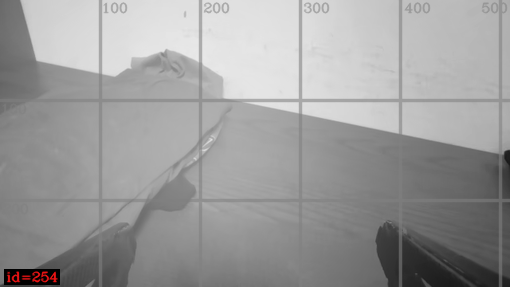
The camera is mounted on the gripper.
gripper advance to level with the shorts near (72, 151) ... 21cm
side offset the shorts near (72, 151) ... 23cm to the left
